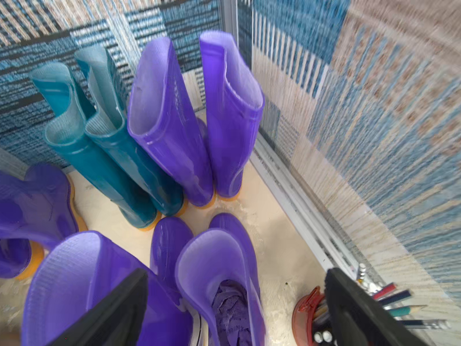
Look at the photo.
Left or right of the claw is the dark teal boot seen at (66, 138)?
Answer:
Left, no doubt.
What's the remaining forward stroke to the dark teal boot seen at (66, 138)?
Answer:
About 12.7 cm along the axis.
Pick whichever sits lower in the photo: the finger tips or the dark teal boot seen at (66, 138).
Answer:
The finger tips are lower in the photo.
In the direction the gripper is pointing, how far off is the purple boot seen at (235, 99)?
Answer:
16.9 cm along the approach axis.
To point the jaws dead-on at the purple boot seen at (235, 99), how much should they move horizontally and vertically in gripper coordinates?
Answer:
It's 0.4 cm to the left and 5.8 cm up in the gripper's frame.
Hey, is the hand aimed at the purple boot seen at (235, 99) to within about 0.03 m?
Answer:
No
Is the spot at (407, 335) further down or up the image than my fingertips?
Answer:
The spot at (407, 335) is further down in the image.
